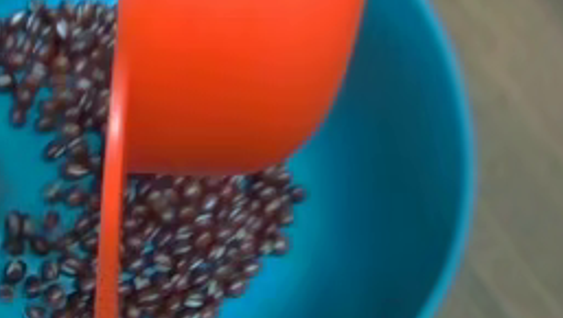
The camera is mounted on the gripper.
Pixel 191,159 and pixel 539,3: distance?
1. 4.1 in
2. 7.5 in
3. 13.8 in
4. 25.5 in
-> 3.
quick check: pixel 191,159 or pixel 493,77 closer to cam?
1. pixel 493,77
2. pixel 191,159
-> 2.
What is the direct line distance between pixel 493,77 and pixel 244,31?
1. 12.0 in
2. 29.0 in
3. 18.7 in
4. 45.1 in
-> 1.
